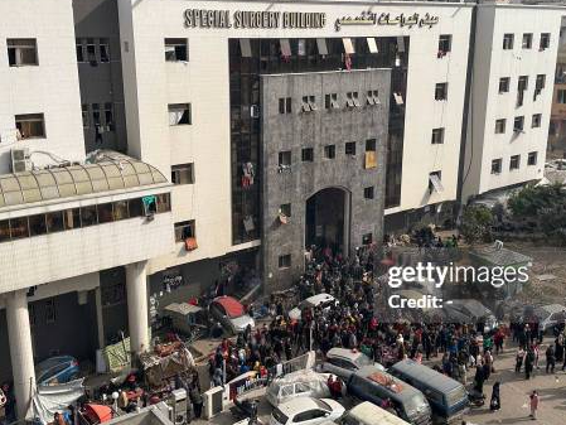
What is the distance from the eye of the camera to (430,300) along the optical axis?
28762 mm

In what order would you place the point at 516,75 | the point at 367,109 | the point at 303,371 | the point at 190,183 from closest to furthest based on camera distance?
the point at 303,371 < the point at 190,183 < the point at 367,109 < the point at 516,75

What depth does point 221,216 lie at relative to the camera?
103ft

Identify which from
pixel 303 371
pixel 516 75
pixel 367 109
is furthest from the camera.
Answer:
pixel 516 75

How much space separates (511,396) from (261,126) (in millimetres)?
16475

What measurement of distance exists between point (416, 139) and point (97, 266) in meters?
21.5

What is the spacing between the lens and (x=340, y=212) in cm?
3701

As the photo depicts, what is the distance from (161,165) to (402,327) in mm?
12756

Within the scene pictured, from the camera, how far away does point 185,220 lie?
3000 centimetres

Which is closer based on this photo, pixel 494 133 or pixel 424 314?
pixel 424 314

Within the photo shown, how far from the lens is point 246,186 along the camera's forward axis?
31.9 metres

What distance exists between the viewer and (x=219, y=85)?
2979 cm

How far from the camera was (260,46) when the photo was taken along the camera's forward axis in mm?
30612

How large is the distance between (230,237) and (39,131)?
10651 millimetres

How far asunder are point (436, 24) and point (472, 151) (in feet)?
30.2

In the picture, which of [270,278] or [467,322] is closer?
[467,322]

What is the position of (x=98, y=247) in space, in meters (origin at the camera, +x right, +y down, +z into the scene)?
(-7.04, 1.35, 24.84)

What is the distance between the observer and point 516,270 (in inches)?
1153

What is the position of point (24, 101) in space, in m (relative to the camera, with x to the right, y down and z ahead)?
(-9.71, -4.17, 24.34)

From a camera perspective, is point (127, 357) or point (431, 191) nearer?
point (127, 357)

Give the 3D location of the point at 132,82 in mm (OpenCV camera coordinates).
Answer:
(-6254, -5421, 26862)

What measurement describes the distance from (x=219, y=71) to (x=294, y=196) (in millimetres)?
7796

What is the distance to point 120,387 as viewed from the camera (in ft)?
84.3
